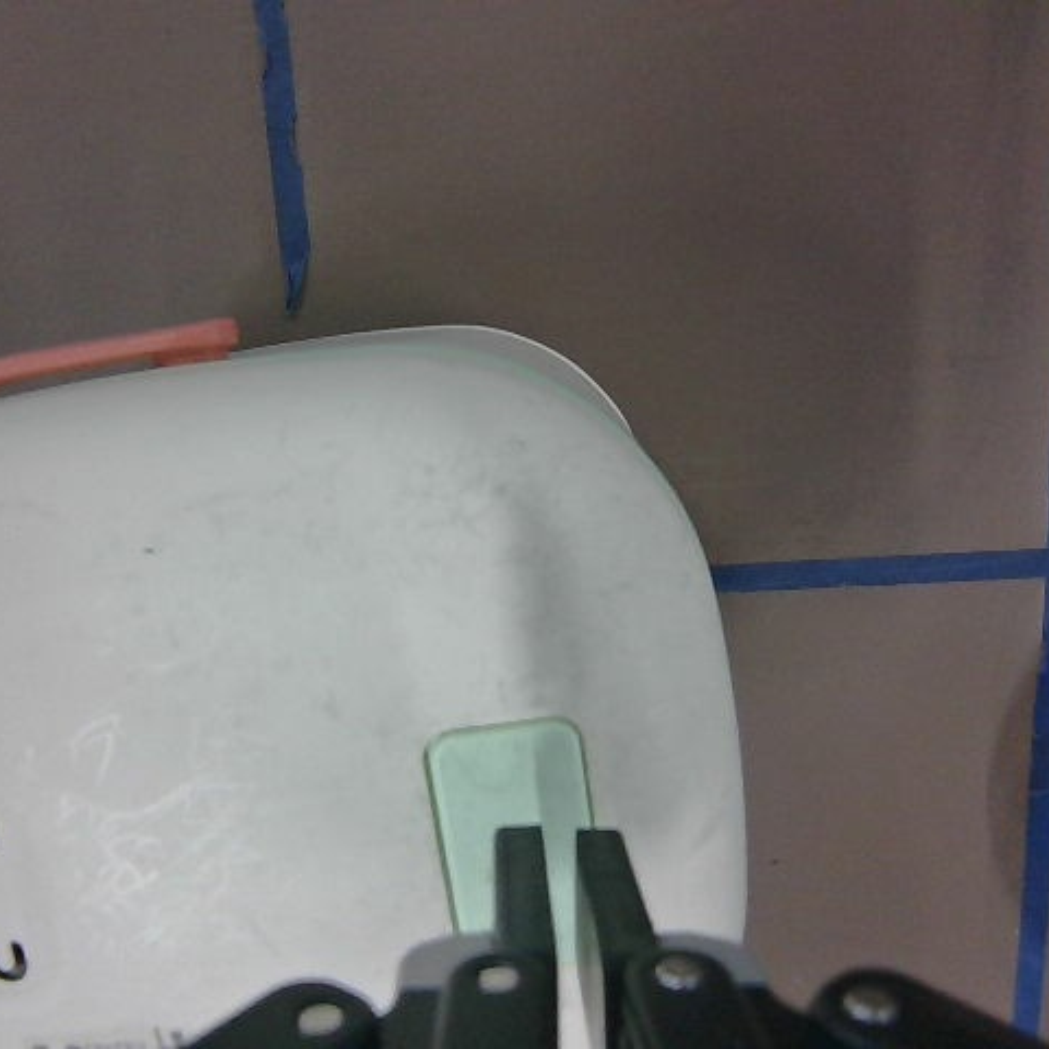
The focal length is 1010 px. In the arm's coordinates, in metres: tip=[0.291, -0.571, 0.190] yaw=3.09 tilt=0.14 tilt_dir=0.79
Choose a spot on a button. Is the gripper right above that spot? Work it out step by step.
Button: pixel (510, 787)
Where the gripper would land: (567, 586)
Gap right in the image ~ -0.008 m
Gap up in the image ~ 0.015 m (measured parallel to the ground, though from here the point appears below the landing spot)
Image right, in the arm's axes = (cos(yaw), sin(yaw)) = (cos(3.09), sin(3.09)) = (-0.999, 0.052)
Image up, in the arm's axes = (-sin(yaw), cos(yaw)) = (-0.052, -0.999)
Move = gap right * image right + gap up * image up = -0.008 * (-0.999, 0.052) + 0.015 * (-0.052, -0.999) = (0.007, -0.015) m
New position = tip + move = (0.291, -0.571) + (0.007, -0.015) = (0.298, -0.586) m
Distance to move = sqrt(0.007**2 + (-0.015)**2) = 0.017 m
Lined up (within 0.02 m)? 0.017 < 0.02, so yes
